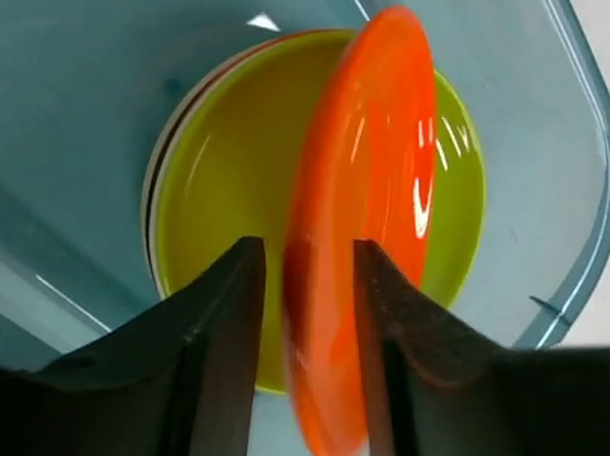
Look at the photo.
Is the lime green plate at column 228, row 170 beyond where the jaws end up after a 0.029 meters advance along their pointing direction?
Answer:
Yes.
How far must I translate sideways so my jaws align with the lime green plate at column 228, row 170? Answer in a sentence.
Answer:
Taken left-right from the claw, the lime green plate at column 228, row 170 is located 0.031 meters left.
